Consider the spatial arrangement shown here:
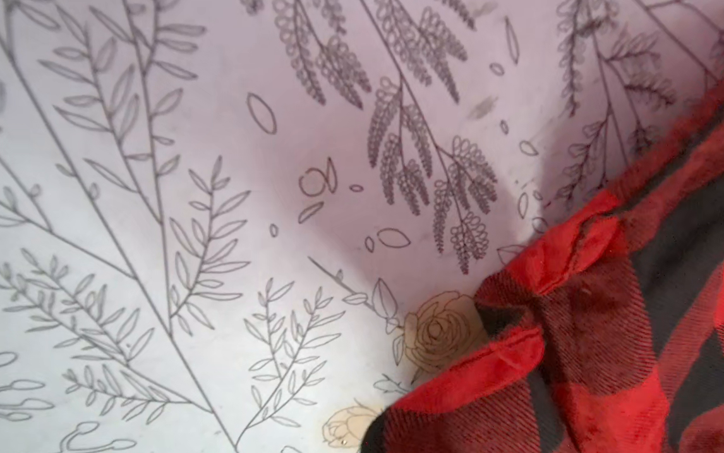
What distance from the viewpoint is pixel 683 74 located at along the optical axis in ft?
0.330

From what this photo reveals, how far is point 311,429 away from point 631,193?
0.360ft

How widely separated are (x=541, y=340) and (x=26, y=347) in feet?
0.384

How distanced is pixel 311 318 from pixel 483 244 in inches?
1.92

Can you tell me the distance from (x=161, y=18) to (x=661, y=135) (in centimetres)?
11.8

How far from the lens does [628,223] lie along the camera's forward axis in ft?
0.330

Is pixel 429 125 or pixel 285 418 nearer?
pixel 429 125

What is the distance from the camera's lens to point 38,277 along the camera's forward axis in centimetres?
10.0

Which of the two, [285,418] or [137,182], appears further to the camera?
[285,418]

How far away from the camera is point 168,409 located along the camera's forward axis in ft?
0.381

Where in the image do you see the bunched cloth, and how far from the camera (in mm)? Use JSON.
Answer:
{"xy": [700, 391], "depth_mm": 122}

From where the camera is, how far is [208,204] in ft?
0.323

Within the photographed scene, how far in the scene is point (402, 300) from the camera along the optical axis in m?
0.114

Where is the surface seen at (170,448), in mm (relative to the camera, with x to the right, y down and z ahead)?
(-50, 56, 121)

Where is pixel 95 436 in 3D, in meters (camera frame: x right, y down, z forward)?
(-0.065, 0.049, 0.116)

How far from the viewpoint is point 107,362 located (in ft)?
0.358

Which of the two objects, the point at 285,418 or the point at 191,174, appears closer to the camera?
the point at 191,174

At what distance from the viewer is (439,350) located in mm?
122
